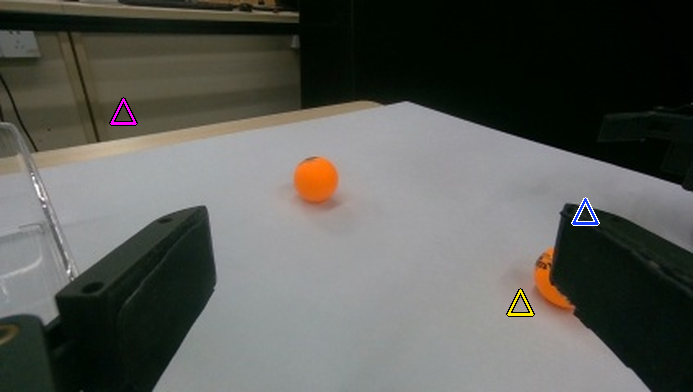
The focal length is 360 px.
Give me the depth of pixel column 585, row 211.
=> approximately 7.6 cm
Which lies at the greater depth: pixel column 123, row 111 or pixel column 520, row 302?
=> pixel column 123, row 111
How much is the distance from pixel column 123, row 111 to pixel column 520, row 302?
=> approximately 152.5 cm
